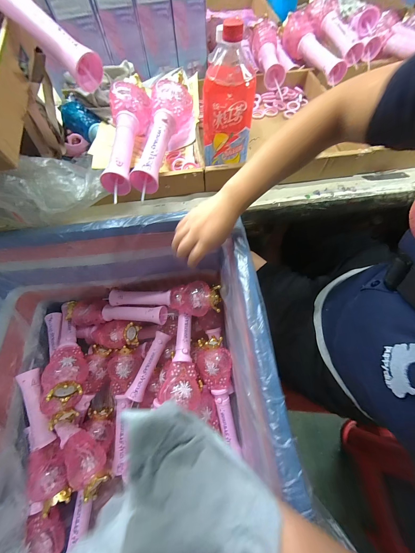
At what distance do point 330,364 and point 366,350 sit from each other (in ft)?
0.614

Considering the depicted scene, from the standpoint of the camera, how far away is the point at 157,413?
24.2cm

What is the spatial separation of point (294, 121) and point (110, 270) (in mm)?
468

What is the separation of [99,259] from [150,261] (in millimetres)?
109

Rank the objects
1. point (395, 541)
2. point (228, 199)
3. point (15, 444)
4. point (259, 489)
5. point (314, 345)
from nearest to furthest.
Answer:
point (259, 489), point (228, 199), point (314, 345), point (15, 444), point (395, 541)

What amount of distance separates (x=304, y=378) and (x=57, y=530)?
66.9 centimetres

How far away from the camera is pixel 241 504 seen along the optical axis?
0.194 metres

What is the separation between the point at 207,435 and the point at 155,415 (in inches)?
2.68

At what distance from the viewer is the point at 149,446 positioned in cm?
23.3

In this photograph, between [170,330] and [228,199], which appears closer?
[228,199]

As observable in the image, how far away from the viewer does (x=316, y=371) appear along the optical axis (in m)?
0.401

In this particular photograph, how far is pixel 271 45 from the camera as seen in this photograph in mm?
578

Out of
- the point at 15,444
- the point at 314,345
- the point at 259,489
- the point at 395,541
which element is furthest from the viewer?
the point at 395,541

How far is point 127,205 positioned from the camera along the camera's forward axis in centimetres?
44.8

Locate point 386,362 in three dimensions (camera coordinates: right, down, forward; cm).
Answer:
(16.8, 8.1, 19.5)

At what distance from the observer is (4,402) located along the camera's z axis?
1.620 ft

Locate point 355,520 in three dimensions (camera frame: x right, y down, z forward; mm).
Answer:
(455, 751, 637)

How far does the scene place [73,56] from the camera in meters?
0.298

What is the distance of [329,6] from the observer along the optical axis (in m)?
0.613

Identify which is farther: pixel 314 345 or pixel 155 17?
pixel 155 17

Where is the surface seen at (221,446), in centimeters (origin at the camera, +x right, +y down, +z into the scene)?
(1.7, 20.0, 24.4)

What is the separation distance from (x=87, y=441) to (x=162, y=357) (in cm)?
25.0

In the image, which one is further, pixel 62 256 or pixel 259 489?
pixel 62 256
